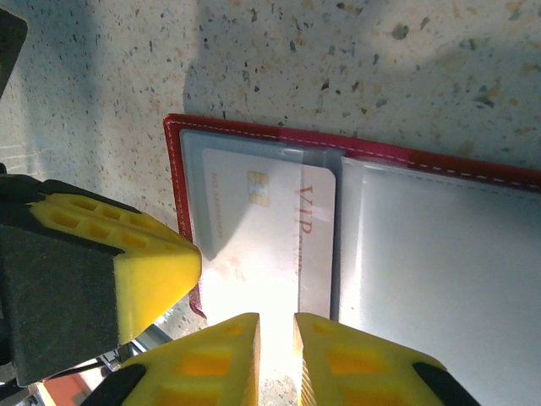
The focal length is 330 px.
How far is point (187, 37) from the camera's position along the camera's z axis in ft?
0.398

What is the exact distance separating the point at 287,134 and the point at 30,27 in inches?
8.37

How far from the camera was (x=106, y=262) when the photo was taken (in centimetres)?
10.6

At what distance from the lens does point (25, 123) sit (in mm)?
286

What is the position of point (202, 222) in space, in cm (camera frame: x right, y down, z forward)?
(-2.9, 0.7, 13.9)

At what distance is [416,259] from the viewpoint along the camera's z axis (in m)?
0.085

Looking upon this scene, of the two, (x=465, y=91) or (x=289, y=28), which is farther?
(x=289, y=28)

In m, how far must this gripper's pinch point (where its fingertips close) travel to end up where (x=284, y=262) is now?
0.025

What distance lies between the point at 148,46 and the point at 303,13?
0.079m

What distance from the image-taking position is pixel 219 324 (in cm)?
8.2

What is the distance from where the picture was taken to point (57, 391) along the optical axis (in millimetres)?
582

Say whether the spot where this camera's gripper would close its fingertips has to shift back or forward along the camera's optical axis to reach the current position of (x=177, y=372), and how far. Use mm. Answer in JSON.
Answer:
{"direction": "back", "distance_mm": 29}

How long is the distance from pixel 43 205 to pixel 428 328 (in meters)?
0.132

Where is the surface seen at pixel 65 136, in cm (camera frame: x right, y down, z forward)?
(-14.8, -5.0, 23.5)

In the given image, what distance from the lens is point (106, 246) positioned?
0.110m

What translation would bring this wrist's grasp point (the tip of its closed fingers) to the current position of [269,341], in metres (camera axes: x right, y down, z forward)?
(-0.002, 0.022, 0.046)

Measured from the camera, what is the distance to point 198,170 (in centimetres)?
13.1

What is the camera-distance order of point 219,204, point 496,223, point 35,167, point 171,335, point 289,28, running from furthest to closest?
point 35,167, point 171,335, point 219,204, point 289,28, point 496,223

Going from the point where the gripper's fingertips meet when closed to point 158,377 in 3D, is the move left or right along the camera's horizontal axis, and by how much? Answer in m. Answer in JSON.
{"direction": "left", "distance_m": 0.022}

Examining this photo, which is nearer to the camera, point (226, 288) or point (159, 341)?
point (226, 288)

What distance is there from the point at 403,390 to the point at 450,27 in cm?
7.2

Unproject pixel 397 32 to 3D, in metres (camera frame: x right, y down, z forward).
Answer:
(0.029, -0.040, 0.076)

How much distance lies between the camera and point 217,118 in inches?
4.94

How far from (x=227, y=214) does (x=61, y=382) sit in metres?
0.671

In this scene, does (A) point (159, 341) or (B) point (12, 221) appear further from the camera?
(A) point (159, 341)

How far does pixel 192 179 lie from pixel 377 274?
8.1cm

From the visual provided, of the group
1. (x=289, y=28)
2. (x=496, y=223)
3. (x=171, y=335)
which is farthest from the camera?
(x=171, y=335)
